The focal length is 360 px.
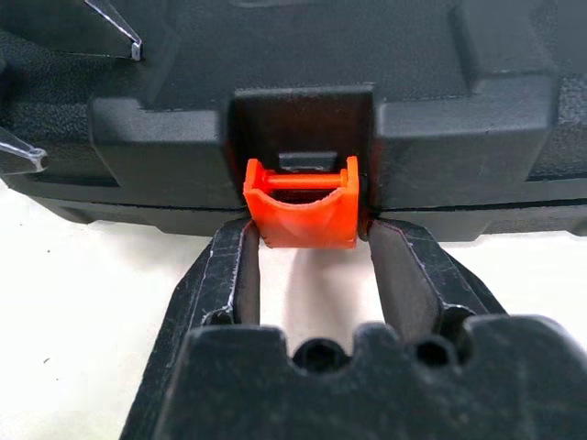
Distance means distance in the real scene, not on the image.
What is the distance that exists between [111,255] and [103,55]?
7.6 cm

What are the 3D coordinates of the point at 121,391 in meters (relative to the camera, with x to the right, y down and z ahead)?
(-0.053, 0.055, 0.114)

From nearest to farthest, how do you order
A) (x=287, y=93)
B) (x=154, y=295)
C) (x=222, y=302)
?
1. (x=222, y=302)
2. (x=287, y=93)
3. (x=154, y=295)

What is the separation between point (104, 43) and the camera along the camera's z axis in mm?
95

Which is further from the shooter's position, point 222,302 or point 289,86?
point 289,86

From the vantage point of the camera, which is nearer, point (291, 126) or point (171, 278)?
point (291, 126)

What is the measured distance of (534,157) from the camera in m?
0.09

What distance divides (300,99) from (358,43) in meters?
0.02

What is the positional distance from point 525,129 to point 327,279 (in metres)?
0.08

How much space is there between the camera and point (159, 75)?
97 mm

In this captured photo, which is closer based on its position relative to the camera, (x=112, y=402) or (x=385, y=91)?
(x=385, y=91)

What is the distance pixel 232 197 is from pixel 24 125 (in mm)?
61

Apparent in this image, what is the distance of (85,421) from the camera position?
4.31 inches

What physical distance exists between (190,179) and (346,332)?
0.07 metres

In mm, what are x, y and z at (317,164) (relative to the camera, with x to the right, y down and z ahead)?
(8, -15, 98)

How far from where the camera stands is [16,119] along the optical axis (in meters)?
0.10

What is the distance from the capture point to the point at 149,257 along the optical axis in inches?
5.56

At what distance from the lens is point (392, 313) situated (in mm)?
90

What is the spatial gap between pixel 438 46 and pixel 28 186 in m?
0.13

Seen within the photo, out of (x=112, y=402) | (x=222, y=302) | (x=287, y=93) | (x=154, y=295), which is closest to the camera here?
(x=222, y=302)

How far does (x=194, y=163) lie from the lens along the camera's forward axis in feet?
0.31

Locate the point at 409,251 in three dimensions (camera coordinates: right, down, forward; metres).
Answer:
(0.029, 0.008, 0.085)

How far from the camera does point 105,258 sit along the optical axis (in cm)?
14.3
